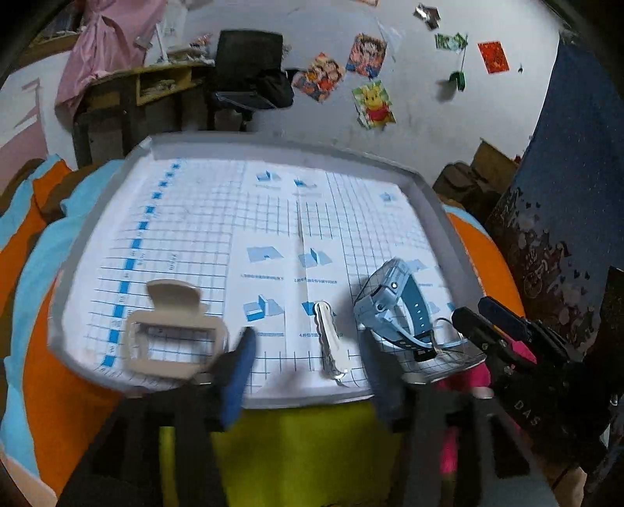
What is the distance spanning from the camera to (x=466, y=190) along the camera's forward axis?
0.939m

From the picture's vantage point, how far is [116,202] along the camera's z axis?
0.163 meters

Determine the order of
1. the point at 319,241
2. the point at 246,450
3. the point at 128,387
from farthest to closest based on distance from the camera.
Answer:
the point at 319,241, the point at 246,450, the point at 128,387

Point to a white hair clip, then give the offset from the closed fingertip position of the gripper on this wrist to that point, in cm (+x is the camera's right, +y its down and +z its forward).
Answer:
[330, 339], offset (1.5, 1.1, 2.6)

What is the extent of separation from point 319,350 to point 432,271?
14.6 cm

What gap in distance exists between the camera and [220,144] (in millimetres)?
227

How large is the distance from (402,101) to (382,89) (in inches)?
7.74

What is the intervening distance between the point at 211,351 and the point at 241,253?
78mm

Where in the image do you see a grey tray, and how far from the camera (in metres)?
(437, 211), 0.244 metres

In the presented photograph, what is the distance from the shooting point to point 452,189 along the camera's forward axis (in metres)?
1.017

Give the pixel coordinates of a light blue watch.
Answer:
(394,308)

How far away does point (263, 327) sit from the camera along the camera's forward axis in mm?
155

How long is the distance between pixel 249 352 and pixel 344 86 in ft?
6.366

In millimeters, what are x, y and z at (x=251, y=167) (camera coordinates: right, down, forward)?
(-61, -112, 238)

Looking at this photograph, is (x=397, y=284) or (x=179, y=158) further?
(x=179, y=158)

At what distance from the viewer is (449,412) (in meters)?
0.061

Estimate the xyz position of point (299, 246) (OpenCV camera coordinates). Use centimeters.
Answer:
(-0.8, -2.1, 19.7)

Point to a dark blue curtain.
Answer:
(566, 187)

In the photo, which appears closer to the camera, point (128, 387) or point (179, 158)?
point (128, 387)

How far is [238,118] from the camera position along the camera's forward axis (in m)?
1.497

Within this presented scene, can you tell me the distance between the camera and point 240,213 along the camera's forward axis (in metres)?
0.199
